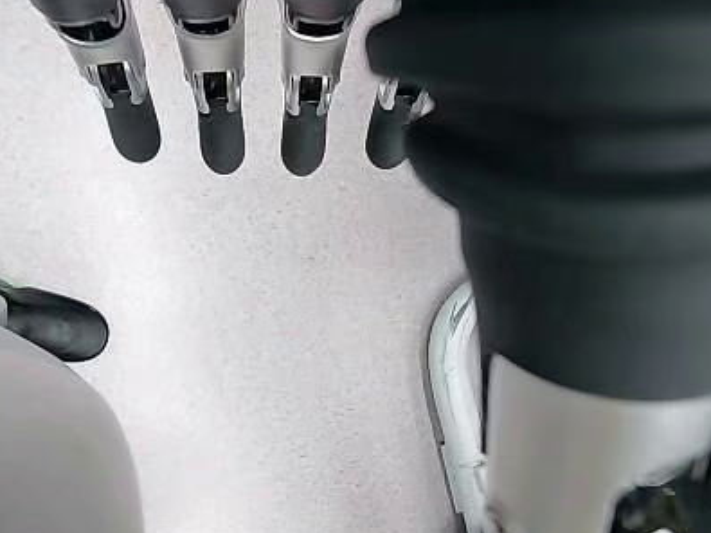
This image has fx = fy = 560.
camera range to the spot at (486, 38) (millimeters): 55
depth gap the spot at (240, 433) vs the spot at (526, 404) (millimeters): 513
distance camera to the spot at (636, 454) (millimeters): 74
the spot at (319, 74) compared to the spot at (360, 532), nearer: spot at (319, 74)
the spot at (380, 393) camera depth (millimeters): 656
